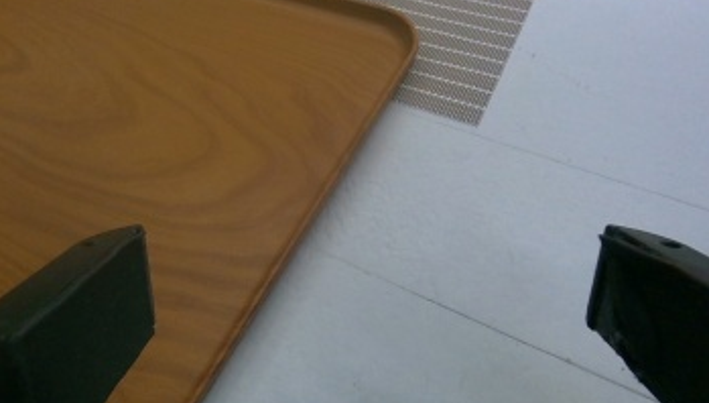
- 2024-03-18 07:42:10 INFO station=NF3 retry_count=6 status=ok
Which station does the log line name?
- NF3
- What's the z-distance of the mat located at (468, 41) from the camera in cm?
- around 26.8 cm
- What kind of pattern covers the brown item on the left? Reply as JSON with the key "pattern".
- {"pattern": "wood grain"}
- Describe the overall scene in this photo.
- A brown tray with a raised rim lies on a pale surface crossed by thin dark lines, with part of a woven grey-brown mat beside it. Two dark gripper fingers reach in from the lower left and lower right.
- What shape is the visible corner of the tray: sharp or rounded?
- Rounded
